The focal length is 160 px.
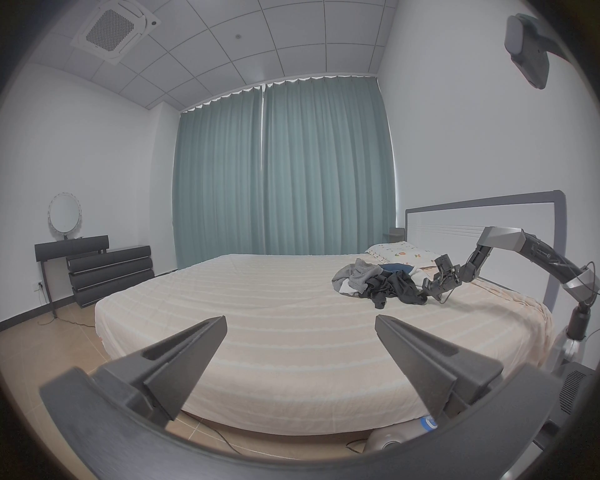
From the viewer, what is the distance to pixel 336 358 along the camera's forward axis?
342 millimetres

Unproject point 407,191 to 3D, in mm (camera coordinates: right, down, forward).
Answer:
(1148, -511, 1496)

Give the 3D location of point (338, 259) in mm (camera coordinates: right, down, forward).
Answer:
(355, 183, 1438)

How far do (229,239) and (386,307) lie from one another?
6.802ft

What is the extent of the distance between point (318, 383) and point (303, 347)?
119 millimetres

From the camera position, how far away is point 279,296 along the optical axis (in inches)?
28.06

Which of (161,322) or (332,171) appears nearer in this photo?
(161,322)

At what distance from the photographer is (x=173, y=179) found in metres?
2.196

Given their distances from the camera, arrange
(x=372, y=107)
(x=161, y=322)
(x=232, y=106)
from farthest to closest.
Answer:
1. (x=232, y=106)
2. (x=372, y=107)
3. (x=161, y=322)

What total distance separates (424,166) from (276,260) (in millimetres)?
1590

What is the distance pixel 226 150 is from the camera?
6.657 feet

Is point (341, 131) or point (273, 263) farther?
point (341, 131)

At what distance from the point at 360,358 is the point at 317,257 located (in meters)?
1.236

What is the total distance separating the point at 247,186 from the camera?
2.035m

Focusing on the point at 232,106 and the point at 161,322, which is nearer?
the point at 161,322

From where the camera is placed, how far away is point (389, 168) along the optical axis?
176.4 cm

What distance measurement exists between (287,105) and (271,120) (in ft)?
1.021

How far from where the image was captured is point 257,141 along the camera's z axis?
195.4cm

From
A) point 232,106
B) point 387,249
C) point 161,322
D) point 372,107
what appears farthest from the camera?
point 232,106

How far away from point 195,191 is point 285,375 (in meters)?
2.631

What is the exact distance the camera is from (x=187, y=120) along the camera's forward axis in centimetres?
208.3

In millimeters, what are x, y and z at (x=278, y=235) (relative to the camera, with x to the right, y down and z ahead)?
(-258, -57, 2035)

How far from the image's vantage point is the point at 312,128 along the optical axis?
1.838m
